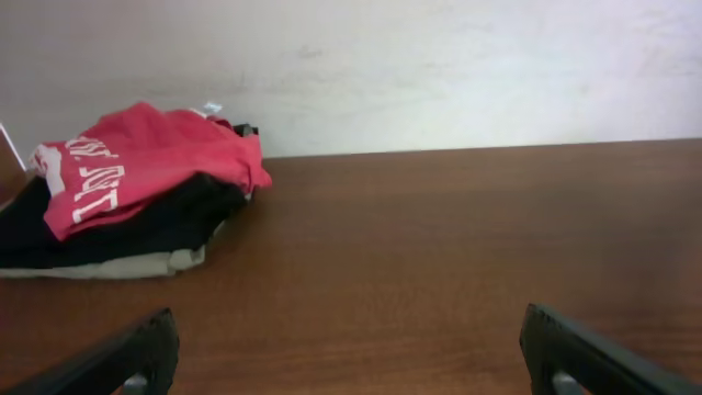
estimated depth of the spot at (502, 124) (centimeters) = 61
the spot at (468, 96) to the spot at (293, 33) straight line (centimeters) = 30
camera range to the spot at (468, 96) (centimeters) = 59
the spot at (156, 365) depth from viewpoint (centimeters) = 9
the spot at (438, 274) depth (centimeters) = 36
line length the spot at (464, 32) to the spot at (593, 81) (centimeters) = 24
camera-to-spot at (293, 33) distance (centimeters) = 54
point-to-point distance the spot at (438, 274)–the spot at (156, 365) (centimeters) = 30
